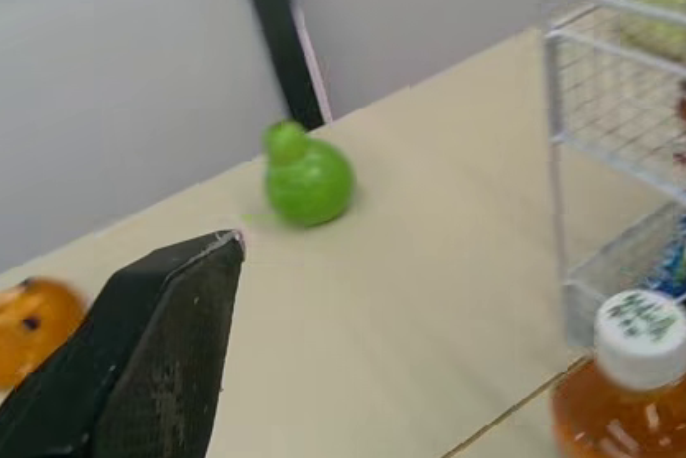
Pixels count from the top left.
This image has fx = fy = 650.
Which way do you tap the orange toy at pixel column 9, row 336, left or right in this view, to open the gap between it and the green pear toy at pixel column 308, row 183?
left
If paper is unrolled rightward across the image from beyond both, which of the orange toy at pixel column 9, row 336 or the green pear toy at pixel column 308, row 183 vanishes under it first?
the orange toy
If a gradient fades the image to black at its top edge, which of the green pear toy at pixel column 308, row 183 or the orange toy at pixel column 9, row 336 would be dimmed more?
the green pear toy
